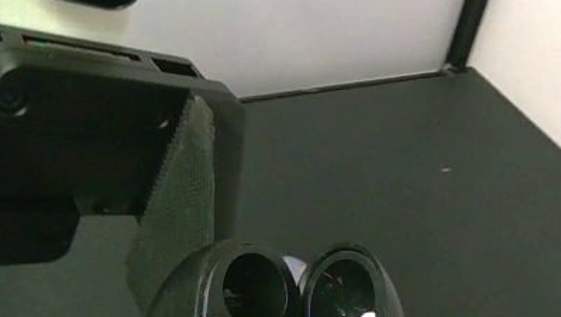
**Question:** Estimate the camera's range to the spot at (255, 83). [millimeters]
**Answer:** The camera is 877 millimeters from the spot at (255, 83).

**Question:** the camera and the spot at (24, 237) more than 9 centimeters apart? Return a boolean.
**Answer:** true

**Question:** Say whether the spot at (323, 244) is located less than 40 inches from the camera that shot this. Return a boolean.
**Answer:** true

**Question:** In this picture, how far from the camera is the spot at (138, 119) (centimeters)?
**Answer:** 18.7 centimeters from the camera.

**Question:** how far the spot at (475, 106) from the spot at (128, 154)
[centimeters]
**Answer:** Just about 73.8 centimeters.

